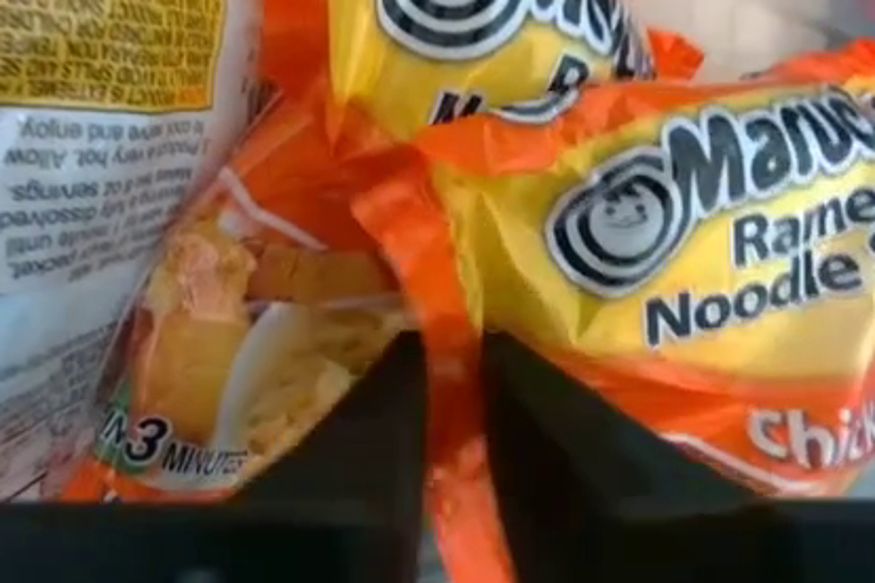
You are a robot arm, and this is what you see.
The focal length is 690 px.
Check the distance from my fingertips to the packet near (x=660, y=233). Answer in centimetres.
Approximately 3.6 cm
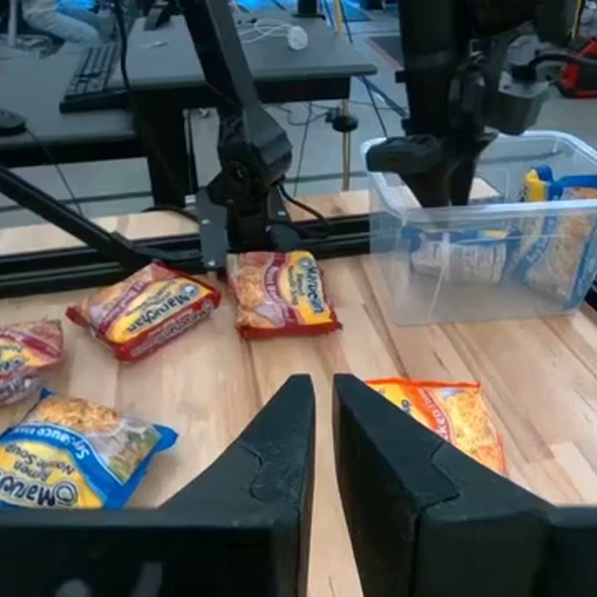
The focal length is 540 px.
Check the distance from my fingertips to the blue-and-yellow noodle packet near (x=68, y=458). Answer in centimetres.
Approximately 36.2 cm
